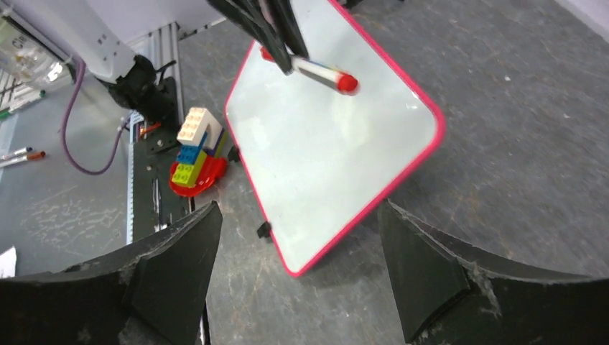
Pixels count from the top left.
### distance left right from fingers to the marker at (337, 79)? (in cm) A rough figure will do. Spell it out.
Two centimetres to the right

